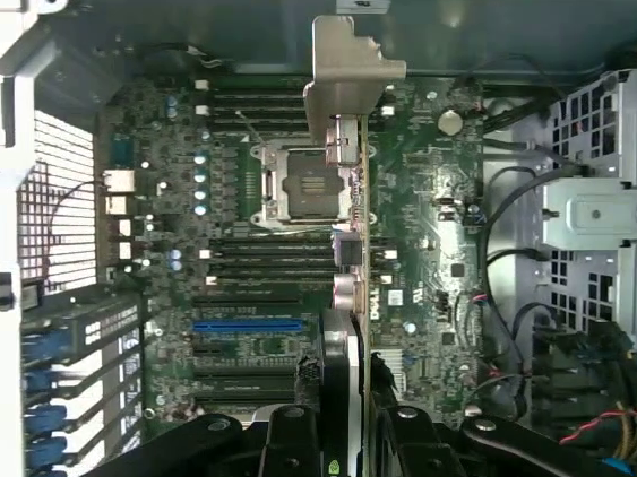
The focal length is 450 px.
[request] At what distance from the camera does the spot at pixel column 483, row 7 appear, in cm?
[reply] 24.3
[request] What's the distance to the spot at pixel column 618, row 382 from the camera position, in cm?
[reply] 29.3
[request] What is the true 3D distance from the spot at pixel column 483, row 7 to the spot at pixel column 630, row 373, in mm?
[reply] 251
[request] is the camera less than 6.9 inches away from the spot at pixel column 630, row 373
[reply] no
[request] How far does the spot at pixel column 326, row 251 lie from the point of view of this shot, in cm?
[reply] 36.8
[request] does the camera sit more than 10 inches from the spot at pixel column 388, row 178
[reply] yes
